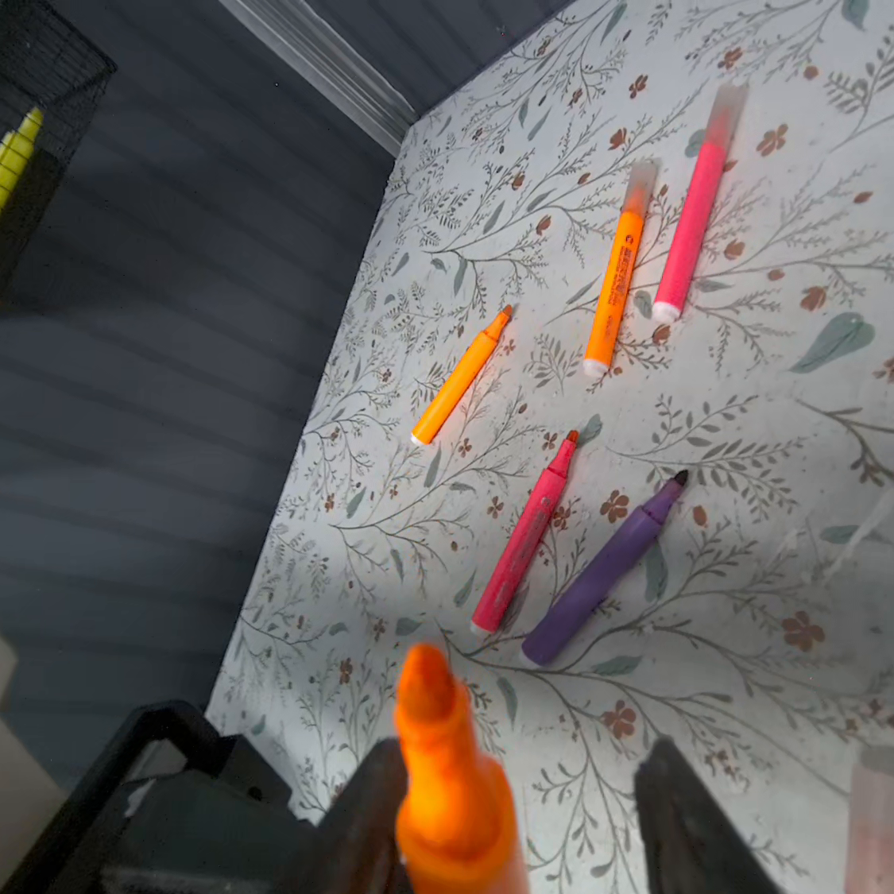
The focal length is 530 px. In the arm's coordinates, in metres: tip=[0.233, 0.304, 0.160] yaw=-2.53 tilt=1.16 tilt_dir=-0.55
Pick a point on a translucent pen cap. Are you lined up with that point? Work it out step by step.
Translucent pen cap: pixel (645, 170)
Where the gripper would land if lowered straight down: (803, 782)
Error right in the picture ≈ -0.004 m
Error up in the picture ≈ 0.309 m
Picture right, in the arm's axes = (cos(yaw), sin(yaw)) = (cos(-2.53), sin(-2.53)) = (-0.819, -0.574)
Picture up, in the arm's axes = (-sin(yaw), cos(yaw)) = (0.574, -0.819)
Move = error right · picture right + error up · picture up = -0.004 · (-0.819, -0.574) + 0.309 · (0.574, -0.819) = (0.181, -0.251) m
Goal = tip + move = (0.233, 0.304) + (0.181, -0.251) = (0.414, 0.053) m
Length of the move = √(0.181² + (-0.251)²) = 0.309 m
Lined up (within 0.02 m)? 0.309 ≥ 0.02, so no
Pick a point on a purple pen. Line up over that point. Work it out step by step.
Purple pen: pixel (640, 528)
Where the gripper would land if lowered straight down: (803, 782)
Error right in the picture ≈ -0.043 m
Error up in the picture ≈ 0.100 m
Picture right, in the arm's axes = (cos(yaw), sin(yaw)) = (cos(-2.53), sin(-2.53)) = (-0.819, -0.574)
Picture up, in the arm's axes = (-sin(yaw), cos(yaw)) = (0.574, -0.819)
Move = error right · picture right + error up · picture up = -0.043 · (-0.819, -0.574) + 0.100 · (0.574, -0.819) = (0.093, -0.057) m
Goal = tip + move = (0.233, 0.304) + (0.093, -0.057) = (0.326, 0.247) m
Length of the move = √(0.093² + (-0.057)²) = 0.109 m
Lined up before the move (within 0.02 m)? 0.109 ≥ 0.02, so no
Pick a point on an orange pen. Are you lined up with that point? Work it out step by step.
Orange pen: pixel (486, 339)
Where the gripper would land if lowered straight down: (803, 782)
Error right in the picture ≈ -0.147 m
Error up in the picture ≈ 0.271 m
Picture right, in the arm's axes = (cos(yaw), sin(yaw)) = (cos(-2.53), sin(-2.53)) = (-0.819, -0.574)
Picture up, in the arm's axes = (-sin(yaw), cos(yaw)) = (0.574, -0.819)
Move = error right · picture right + error up · picture up = -0.147 · (-0.819, -0.574) + 0.271 · (0.574, -0.819) = (0.276, -0.138) m
Goal = tip + move = (0.233, 0.304) + (0.276, -0.138) = (0.509, 0.166) m
Length of the move = √(0.276² + (-0.138)²) = 0.309 m
Lined up (within 0.02 m)? 0.309 ≥ 0.02, so no
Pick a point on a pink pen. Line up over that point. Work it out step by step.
Pink pen: pixel (672, 292)
Where the gripper would land if lowered straight down: (803, 782)
Error right in the picture ≈ -0.004 m
Error up in the picture ≈ 0.213 m
Picture right, in the arm's axes = (cos(yaw), sin(yaw)) = (cos(-2.53), sin(-2.53)) = (-0.819, -0.574)
Picture up, in the arm's axes = (-sin(yaw), cos(yaw)) = (0.574, -0.819)
Move = error right · picture right + error up · picture up = -0.004 · (-0.819, -0.574) + 0.213 · (0.574, -0.819) = (0.126, -0.172) m
Goal = tip + move = (0.233, 0.304) + (0.126, -0.172) = (0.359, 0.132) m
Length of the move = √(0.126² + (-0.172)²) = 0.213 m
Lined up before the move (within 0.02 m)? 0.213 ≥ 0.02, so no
